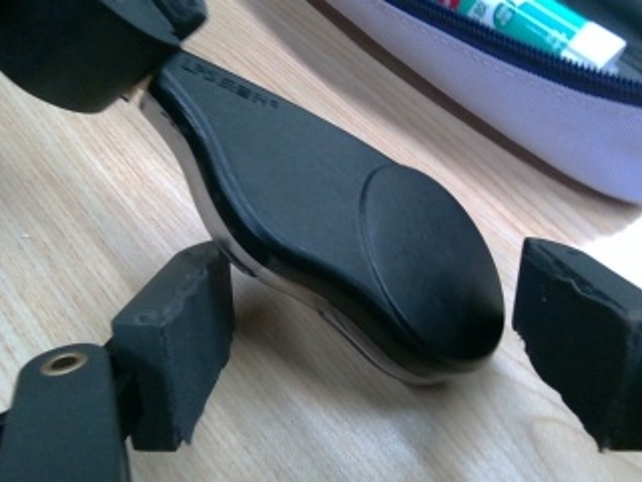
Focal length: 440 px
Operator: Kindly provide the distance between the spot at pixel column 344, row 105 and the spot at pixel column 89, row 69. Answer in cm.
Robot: 10.2 cm
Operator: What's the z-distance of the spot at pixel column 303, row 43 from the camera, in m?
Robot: 0.170 m
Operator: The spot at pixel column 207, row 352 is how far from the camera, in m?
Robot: 0.077 m
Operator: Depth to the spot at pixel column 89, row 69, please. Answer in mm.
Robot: 64 mm
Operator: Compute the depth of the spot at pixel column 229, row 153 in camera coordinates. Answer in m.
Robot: 0.076 m
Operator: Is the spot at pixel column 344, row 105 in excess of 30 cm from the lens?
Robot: No
